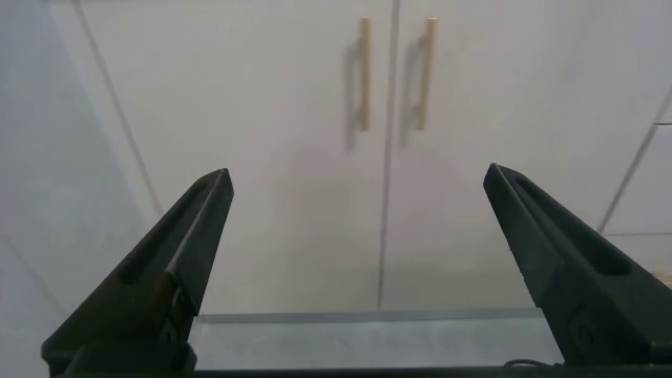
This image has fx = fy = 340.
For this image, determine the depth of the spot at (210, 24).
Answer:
Approximately 0.411 metres.
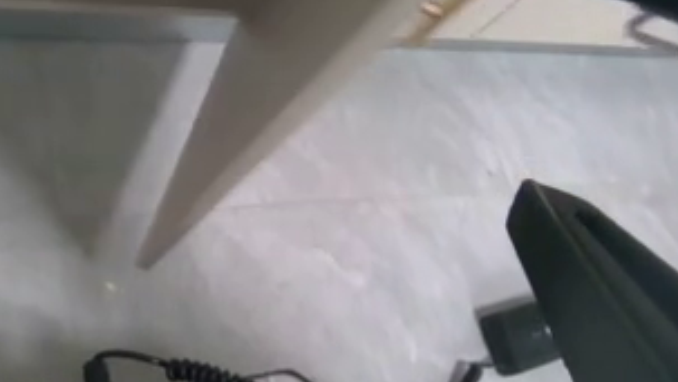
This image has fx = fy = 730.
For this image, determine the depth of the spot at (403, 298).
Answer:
Approximately 1.100 metres.
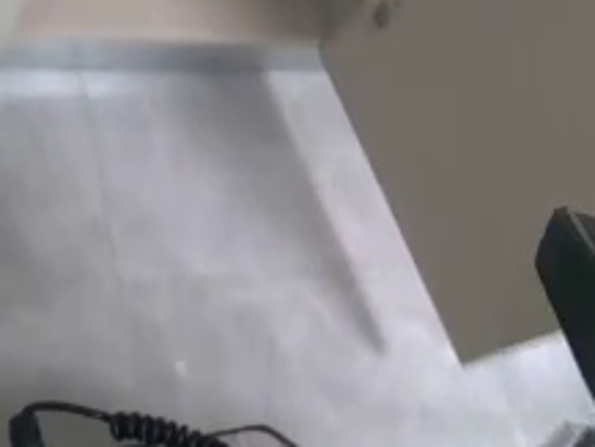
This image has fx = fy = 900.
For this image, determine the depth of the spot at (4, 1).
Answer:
Approximately 0.749 metres.
